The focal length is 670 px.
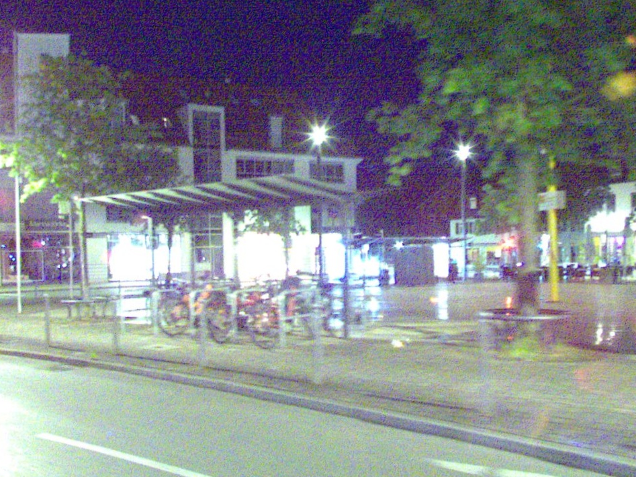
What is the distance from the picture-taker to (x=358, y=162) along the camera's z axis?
2508 inches

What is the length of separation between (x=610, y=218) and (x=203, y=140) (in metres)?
32.8

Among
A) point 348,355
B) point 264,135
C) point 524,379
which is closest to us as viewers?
point 524,379

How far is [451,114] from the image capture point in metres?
9.23

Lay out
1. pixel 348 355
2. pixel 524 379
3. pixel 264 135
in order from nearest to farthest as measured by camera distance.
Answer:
1. pixel 524 379
2. pixel 348 355
3. pixel 264 135

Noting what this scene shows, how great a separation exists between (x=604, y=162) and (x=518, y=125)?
1.57 metres

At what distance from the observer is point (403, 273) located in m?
38.2

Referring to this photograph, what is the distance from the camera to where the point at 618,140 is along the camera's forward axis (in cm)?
1050

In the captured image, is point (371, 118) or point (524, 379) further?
point (371, 118)

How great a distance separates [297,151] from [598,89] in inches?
1960

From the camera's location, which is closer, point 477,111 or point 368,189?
point 477,111

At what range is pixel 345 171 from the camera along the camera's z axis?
6215 cm

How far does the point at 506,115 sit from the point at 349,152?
179 ft

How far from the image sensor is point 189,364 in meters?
9.00

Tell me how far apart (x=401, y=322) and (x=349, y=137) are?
52.6 m

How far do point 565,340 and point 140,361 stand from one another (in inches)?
238

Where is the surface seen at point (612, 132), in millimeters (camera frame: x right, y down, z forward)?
(3977, -1407, 9984)

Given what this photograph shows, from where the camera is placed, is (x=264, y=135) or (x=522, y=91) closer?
(x=522, y=91)

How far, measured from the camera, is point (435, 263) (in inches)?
1489

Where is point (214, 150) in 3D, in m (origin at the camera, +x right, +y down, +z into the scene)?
(-8.36, -6.87, 53.31)

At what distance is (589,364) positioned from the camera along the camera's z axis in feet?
27.6

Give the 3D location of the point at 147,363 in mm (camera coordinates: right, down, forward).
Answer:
(-2399, 1705, 9134)

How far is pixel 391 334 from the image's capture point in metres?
11.8
